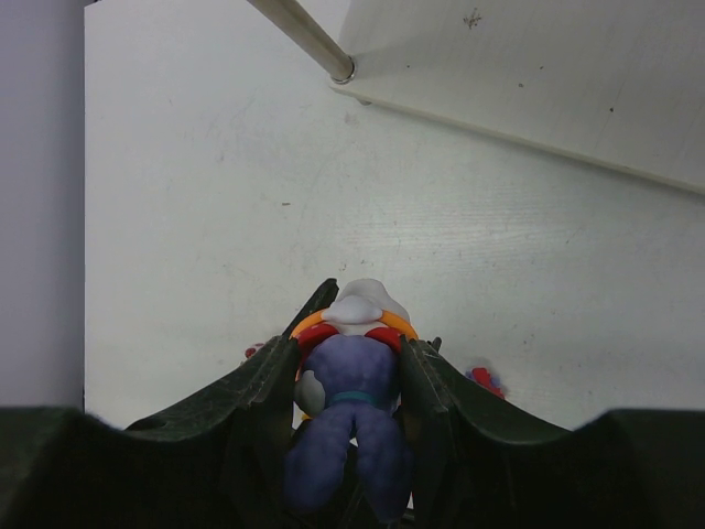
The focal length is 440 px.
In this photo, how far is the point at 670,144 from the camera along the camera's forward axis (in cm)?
32.3

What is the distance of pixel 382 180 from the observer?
48.9 cm

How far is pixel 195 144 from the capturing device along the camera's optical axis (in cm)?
60.2

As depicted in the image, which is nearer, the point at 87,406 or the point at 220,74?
the point at 220,74

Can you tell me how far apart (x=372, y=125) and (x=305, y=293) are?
0.701 feet

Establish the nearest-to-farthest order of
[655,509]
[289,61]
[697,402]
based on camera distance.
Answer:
[655,509] < [697,402] < [289,61]

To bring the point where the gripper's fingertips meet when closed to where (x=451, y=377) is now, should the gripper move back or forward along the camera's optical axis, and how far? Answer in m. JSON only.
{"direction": "back", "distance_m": 0.051}

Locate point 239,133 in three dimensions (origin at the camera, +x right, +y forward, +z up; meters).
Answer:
(-0.146, 0.571, 0.170)

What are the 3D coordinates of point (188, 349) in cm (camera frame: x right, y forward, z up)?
(-22.8, 61.0, -12.3)

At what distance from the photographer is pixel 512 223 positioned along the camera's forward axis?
0.432 metres

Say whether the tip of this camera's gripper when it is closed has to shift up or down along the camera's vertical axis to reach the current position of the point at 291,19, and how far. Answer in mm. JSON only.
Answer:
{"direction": "up", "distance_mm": 206}

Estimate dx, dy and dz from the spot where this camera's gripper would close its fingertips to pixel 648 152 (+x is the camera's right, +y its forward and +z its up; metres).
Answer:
(0.232, 0.180, 0.103)

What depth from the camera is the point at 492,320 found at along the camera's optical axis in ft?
1.444

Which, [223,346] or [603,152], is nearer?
[603,152]

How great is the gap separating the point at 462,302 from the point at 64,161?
66.5 cm

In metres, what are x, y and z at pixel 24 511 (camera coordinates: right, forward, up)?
(-0.022, 0.029, -0.017)

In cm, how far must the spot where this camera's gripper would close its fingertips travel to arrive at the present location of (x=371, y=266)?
34.8

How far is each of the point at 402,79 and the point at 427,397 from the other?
0.385m

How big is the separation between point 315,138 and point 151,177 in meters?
0.277

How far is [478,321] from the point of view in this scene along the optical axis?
0.446m

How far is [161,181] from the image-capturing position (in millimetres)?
630

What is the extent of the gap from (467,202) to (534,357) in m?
0.169

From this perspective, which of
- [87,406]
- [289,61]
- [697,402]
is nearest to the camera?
[697,402]

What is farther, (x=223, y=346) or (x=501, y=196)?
(x=223, y=346)

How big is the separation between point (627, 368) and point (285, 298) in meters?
0.370

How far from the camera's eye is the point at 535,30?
1.188 ft

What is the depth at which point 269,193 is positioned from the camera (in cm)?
55.3
